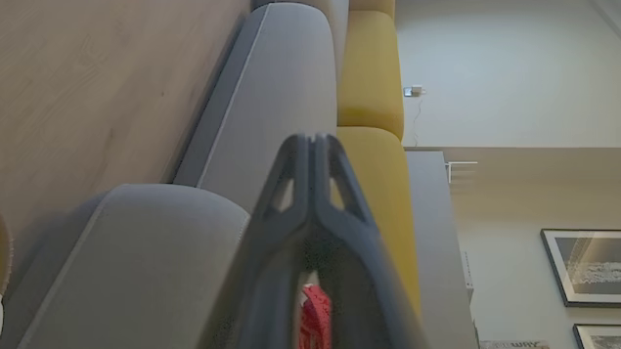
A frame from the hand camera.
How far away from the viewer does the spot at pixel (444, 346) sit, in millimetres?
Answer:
1655 millimetres
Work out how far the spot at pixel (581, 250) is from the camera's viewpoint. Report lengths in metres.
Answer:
2.274 metres
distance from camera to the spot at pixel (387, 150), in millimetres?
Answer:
1986 millimetres
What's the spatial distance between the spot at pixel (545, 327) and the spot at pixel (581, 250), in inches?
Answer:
18.8 inches
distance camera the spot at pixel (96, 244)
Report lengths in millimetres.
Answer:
639 millimetres
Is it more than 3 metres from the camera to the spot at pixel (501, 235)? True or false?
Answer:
False
